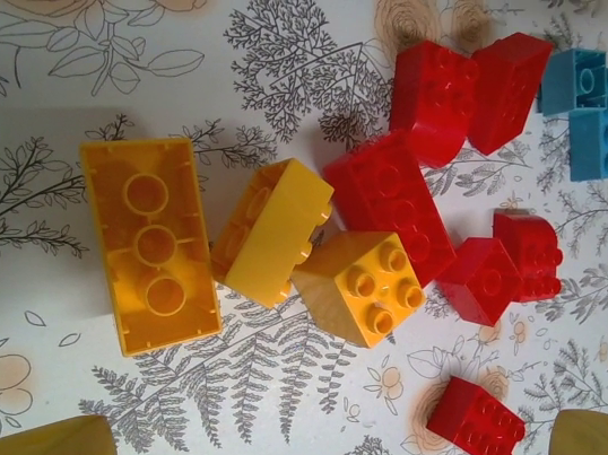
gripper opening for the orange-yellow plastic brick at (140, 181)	3 centimetres
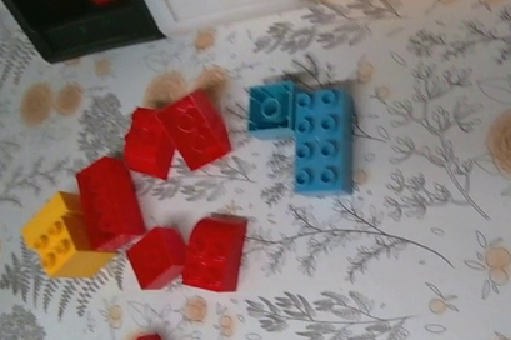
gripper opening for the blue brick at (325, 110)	3 centimetres
